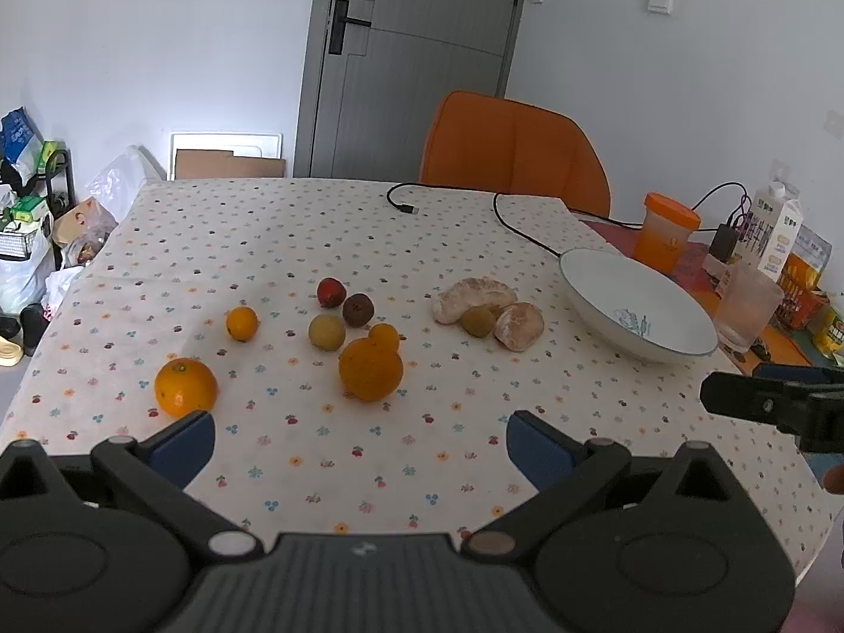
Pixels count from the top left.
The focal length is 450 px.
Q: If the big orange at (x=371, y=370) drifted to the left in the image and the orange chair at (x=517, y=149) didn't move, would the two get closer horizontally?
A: no
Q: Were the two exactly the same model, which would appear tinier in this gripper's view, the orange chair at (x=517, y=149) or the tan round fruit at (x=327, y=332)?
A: the orange chair
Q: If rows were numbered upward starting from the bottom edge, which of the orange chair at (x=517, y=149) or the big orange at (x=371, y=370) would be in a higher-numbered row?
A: the orange chair
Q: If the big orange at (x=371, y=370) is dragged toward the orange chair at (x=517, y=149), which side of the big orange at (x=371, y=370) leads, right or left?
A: right
